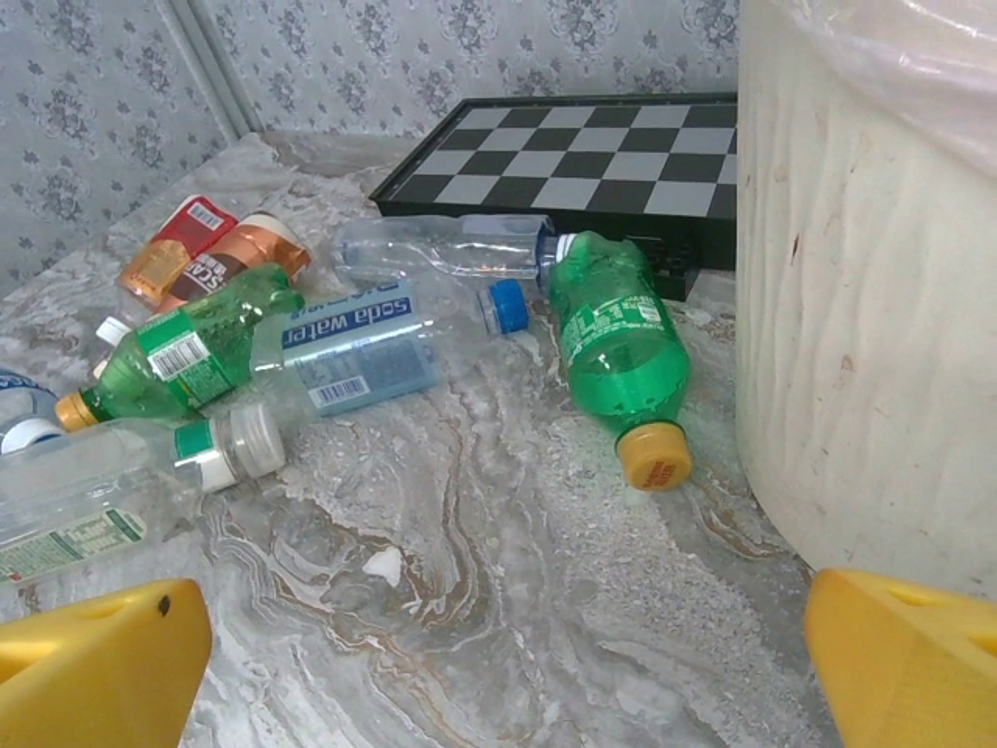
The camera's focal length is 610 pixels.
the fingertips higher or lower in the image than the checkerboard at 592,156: lower
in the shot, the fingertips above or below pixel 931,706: above
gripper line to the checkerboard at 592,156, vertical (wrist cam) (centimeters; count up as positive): +2.5
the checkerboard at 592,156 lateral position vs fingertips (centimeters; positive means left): -7.0
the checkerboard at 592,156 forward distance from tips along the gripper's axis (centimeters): 41.6
